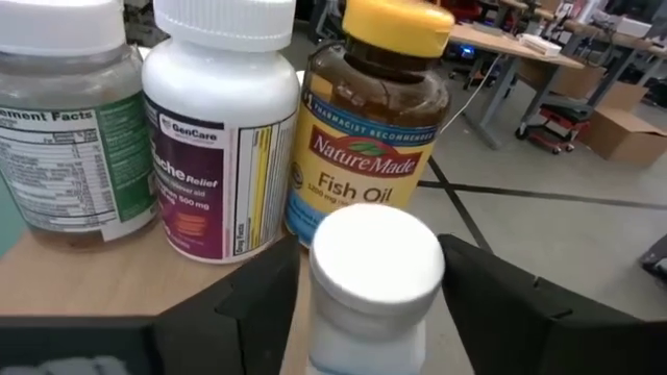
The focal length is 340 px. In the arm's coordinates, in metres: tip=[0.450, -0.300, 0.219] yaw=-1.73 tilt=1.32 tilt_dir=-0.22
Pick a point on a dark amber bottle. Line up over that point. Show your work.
Dark amber bottle: at (372, 124)
Where the gripper would land: (367, 246)
Gap right in the picture ≈ 0.002 m
Gap up in the picture ≈ 0.058 m
Picture right, in the arm's axes = (cos(yaw), sin(yaw)) = (cos(-1.73), sin(-1.73)) = (-0.159, -0.987)
Picture up, in the arm's axes = (-sin(yaw), cos(yaw)) = (0.987, -0.159)
Move = gap right × picture right + gap up × picture up = 0.002 × (-0.159, -0.987) + 0.058 × (0.987, -0.159) = (0.057, -0.011) m
New position = tip + move = (0.450, -0.300) + (0.057, -0.011) = (0.507, -0.311) m
Length of the move = √(0.057² + (-0.011)²) = 0.058 m
Lined up to begin with (within 0.02 m)? 0.058 ≥ 0.02, so no
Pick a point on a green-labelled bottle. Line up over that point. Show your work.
Green-labelled bottle: at (67, 135)
Where the gripper would land: (367, 246)
Gap right in the picture ≈ -0.119 m
Gap up in the picture ≈ 0.043 m
Picture right, in the arm's axes = (cos(yaw), sin(yaw)) = (cos(-1.73), sin(-1.73)) = (-0.159, -0.987)
Picture up, in the arm's axes = (-sin(yaw), cos(yaw)) = (0.987, -0.159)
Move = gap right × picture right + gap up × picture up = -0.119 × (-0.159, -0.987) + 0.043 × (0.987, -0.159) = (0.061, 0.111) m
New position = tip + move = (0.450, -0.300) + (0.061, 0.111) = (0.511, -0.189) m
Length of the move = √(0.061² + 0.111²) = 0.127 m
Lined up to begin with (within 0.02 m)? 0.127 ≥ 0.02, so no
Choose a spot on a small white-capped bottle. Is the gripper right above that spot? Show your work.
Small white-capped bottle: at (372, 273)
Where the gripper would land: (367, 246)
Gap right in the picture ≈ -0.003 m
Gap up in the picture ≈ -0.020 m
Picture right, in the arm's axes = (cos(yaw), sin(yaw)) = (cos(-1.73), sin(-1.73)) = (-0.159, -0.987)
Picture up, in the arm's axes = (-sin(yaw), cos(yaw)) = (0.987, -0.159)
Move = gap right × picture right + gap up × picture up = -0.003 × (-0.159, -0.987) + (-0.020) × (0.987, -0.159) = (-0.019, 0.006) m
New position = tip + move = (0.450, -0.300) + (-0.019, 0.006) = (0.431, -0.294) m
Length of the move = √((-0.019)² + 0.006²) = 0.01992 m
Lined up (within 0.02 m)? 0.01992 < 0.02, so yes
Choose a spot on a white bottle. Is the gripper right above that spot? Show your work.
White bottle: at (218, 135)
Where the gripper would land: (367, 246)
Gap right in the picture ≈ -0.060 m
Gap up in the picture ≈ 0.044 m
Picture right, in the arm's axes = (cos(yaw), sin(yaw)) = (cos(-1.73), sin(-1.73)) = (-0.159, -0.987)
Picture up, in the arm's axes = (-sin(yaw), cos(yaw)) = (0.987, -0.159)
Move = gap right × picture right + gap up × picture up = -0.060 × (-0.159, -0.987) + 0.044 × (0.987, -0.159) = (0.053, 0.052) m
New position = tip + move = (0.450, -0.300) + (0.053, 0.052) = (0.503, -0.248) m
Length of the move = √(0.053² + 0.052²) = 0.074 m
Lined up (within 0.02 m)? 0.074 ≥ 0.02, so no
